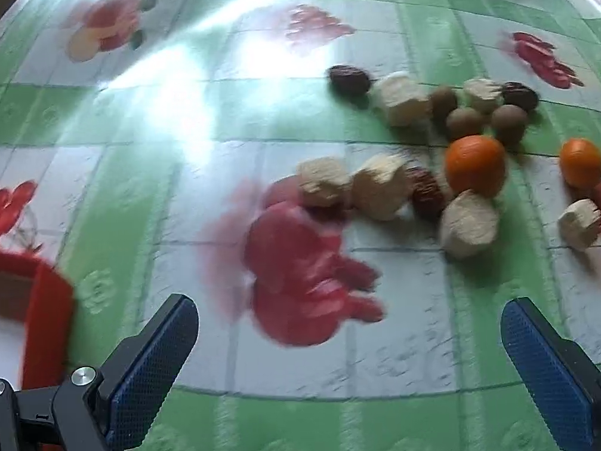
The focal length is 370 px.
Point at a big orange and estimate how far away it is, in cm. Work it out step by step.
Location: (474, 165)
Edges: (475, 135), (475, 192)
Size in the image = 192 − 135 = 57 px
Real size ≈ 2.9 cm
Distance from the camera = focal length × real size / size in the image = 370 × 2.9 / 57 = 18.8 cm
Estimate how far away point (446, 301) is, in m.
0.160
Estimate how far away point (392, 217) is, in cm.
18.1
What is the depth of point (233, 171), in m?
0.193
